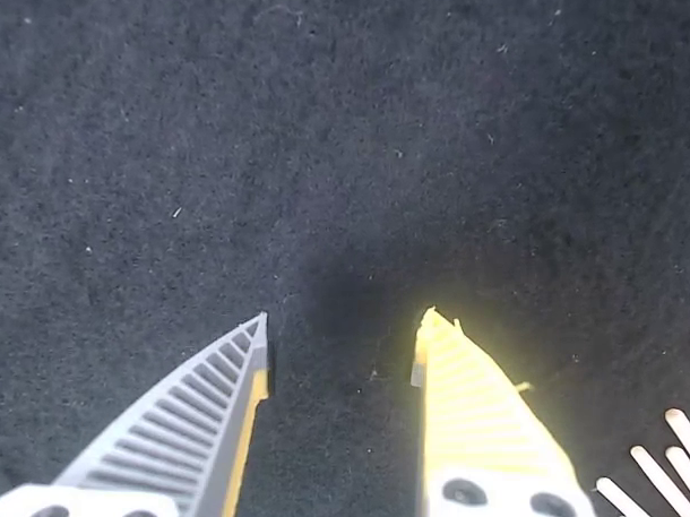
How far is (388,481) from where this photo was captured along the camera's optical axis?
17.2 centimetres

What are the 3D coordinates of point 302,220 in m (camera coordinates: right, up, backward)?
(-0.011, 0.010, -0.137)

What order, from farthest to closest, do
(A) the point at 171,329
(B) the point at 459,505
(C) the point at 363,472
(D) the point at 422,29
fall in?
(C) the point at 363,472, (A) the point at 171,329, (D) the point at 422,29, (B) the point at 459,505

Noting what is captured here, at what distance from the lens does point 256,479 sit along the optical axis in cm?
16.9

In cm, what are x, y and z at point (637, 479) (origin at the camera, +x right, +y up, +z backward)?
(10.0, -7.5, -18.0)

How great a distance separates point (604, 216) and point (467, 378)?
6.9 centimetres

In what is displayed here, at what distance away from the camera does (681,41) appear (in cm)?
12.7

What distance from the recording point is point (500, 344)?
156 millimetres

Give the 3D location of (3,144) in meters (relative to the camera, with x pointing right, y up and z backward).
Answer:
(-0.084, 0.028, -0.124)

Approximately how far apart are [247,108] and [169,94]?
1.9 cm

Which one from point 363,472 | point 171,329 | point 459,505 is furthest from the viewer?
point 363,472

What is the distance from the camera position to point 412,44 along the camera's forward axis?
12.3 centimetres

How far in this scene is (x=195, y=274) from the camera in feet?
0.461

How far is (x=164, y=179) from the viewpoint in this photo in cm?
13.0

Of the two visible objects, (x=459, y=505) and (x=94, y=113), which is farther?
(x=94, y=113)

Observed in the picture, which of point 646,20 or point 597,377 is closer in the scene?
point 646,20

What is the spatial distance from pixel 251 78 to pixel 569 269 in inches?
3.98

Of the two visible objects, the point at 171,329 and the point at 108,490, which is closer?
the point at 108,490

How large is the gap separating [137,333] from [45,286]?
0.027 m

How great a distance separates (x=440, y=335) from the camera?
12.1 centimetres

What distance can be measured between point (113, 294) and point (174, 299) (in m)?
0.017

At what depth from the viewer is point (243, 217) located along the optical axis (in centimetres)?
13.5
